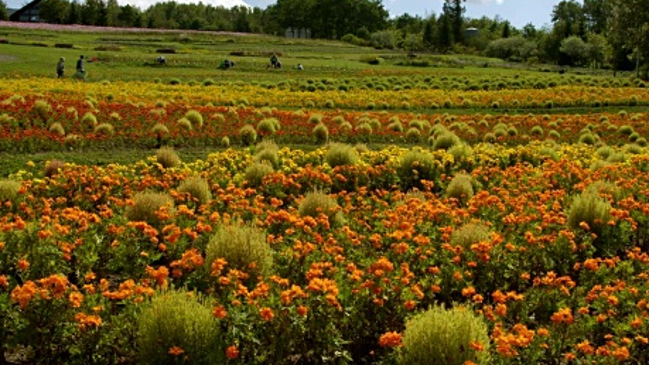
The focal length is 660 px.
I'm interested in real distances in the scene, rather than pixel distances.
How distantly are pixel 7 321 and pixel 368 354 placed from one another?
290 cm

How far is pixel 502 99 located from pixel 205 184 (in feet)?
80.8

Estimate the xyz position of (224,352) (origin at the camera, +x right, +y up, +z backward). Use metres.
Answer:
(-0.73, -1.24, -4.88)

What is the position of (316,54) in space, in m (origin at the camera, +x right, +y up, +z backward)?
(-0.90, 13.86, -71.70)

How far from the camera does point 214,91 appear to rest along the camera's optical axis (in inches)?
1198

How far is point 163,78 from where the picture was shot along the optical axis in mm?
38590

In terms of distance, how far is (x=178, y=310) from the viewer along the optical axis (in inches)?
192

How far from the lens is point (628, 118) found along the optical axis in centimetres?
2525

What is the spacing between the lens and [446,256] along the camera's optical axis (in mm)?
6811

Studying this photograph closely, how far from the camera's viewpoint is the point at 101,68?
42.3m

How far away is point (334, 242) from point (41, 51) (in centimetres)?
5050

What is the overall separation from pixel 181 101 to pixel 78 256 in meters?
18.9

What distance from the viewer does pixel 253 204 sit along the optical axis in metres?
8.90

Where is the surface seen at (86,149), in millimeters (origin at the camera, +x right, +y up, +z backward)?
(-5730, 807, -16301)

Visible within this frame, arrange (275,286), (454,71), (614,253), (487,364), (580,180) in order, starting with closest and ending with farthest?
(487,364), (275,286), (614,253), (580,180), (454,71)

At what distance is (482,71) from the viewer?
59.6 metres

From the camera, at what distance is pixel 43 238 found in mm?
6461

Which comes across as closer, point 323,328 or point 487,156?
point 323,328

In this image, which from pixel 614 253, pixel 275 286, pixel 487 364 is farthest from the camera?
pixel 614 253

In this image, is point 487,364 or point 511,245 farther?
point 511,245

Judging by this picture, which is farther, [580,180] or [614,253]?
[580,180]

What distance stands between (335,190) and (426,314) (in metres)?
6.80

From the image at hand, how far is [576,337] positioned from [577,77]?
50002 millimetres
